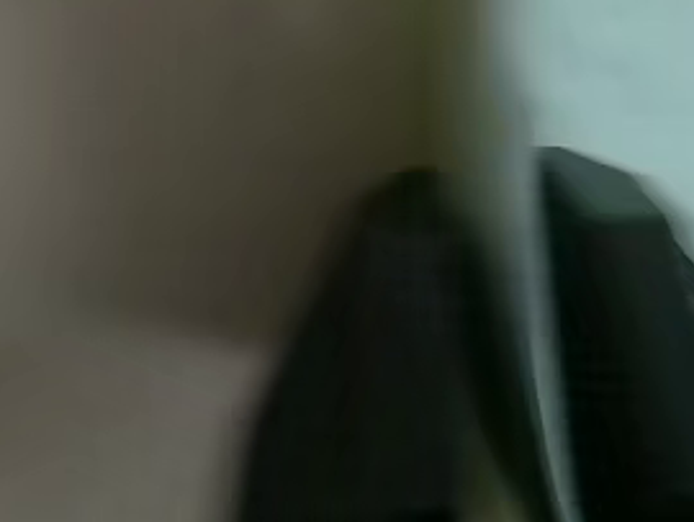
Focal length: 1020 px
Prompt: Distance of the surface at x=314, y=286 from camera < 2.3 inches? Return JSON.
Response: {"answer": false}

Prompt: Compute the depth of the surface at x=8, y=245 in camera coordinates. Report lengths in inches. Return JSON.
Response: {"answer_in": 3.3}

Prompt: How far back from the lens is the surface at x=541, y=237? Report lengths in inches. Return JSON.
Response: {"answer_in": 3.1}

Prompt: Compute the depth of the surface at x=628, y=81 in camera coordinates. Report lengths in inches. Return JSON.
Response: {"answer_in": 4.4}

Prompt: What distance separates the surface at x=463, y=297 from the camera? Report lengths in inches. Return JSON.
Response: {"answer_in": 3.0}

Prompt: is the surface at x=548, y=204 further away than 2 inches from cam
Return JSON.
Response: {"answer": true}

